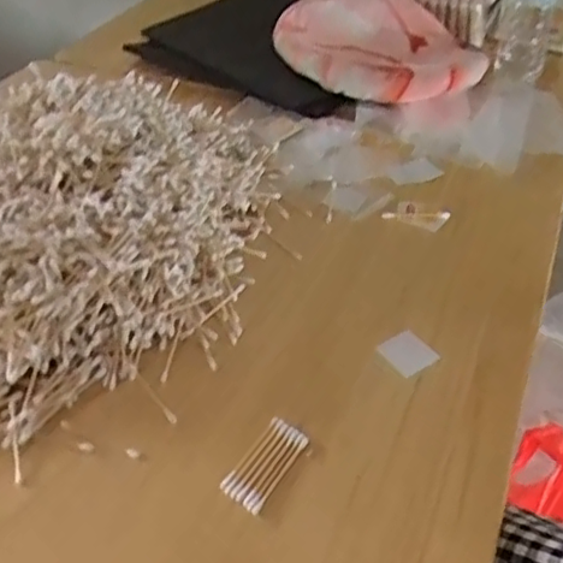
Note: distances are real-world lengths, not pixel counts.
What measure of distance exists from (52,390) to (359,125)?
1.812 feet

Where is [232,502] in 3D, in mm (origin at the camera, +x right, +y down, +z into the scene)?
(-34, 153, 501)

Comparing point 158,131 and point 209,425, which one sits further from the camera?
point 158,131

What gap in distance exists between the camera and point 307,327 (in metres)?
0.659

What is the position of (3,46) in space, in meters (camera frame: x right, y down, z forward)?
(-0.854, -0.723, 2.283)

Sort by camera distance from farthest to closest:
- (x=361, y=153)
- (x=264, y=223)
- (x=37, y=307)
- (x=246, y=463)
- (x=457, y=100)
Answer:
(x=457, y=100) > (x=361, y=153) > (x=264, y=223) > (x=37, y=307) > (x=246, y=463)

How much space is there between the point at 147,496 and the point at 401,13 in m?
0.961

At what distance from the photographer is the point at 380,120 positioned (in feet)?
3.141

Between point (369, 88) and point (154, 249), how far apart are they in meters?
0.472

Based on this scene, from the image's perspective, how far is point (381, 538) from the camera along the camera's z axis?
0.480 metres

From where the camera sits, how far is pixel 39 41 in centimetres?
225.9

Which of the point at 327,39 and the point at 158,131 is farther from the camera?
the point at 327,39

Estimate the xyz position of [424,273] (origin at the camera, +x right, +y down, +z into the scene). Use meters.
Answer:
(0.148, -0.008, 0.741)

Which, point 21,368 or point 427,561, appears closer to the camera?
point 427,561

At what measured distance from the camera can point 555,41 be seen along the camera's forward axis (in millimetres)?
1309

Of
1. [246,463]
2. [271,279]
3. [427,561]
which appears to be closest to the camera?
[427,561]

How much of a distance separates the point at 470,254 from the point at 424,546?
39.6 centimetres

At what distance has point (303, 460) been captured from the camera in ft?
1.739

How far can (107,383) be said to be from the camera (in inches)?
23.22

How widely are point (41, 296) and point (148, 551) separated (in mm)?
218

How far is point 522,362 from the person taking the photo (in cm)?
57.0

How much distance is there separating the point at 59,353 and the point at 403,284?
0.332 m

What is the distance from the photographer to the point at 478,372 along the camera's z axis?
0.558 m
